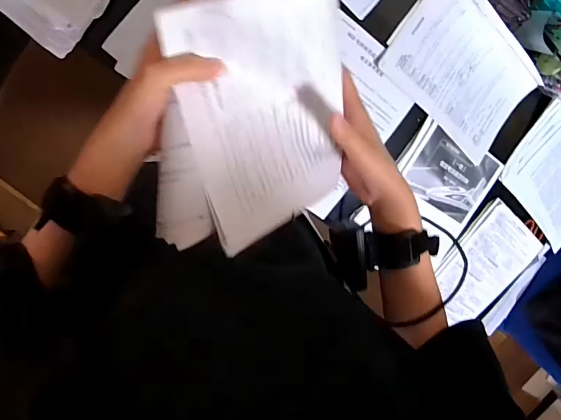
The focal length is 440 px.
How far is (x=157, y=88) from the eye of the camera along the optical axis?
31.4 cm

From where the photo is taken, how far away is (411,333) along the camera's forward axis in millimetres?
423

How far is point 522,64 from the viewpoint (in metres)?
0.711

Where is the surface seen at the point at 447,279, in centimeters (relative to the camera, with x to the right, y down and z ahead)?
(36.2, 15.9, 90.4)

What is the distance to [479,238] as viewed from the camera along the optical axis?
870mm

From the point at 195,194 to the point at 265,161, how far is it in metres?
0.069

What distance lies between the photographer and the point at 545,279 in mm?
1297

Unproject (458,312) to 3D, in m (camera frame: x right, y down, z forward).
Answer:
(0.421, 0.249, 0.962)

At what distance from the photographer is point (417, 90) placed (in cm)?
71.5

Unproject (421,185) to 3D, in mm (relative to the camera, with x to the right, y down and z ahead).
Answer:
(258, -38, 782)

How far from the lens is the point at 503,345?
2.071 m

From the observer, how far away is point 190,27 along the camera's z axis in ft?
0.951

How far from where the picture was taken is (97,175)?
0.336m
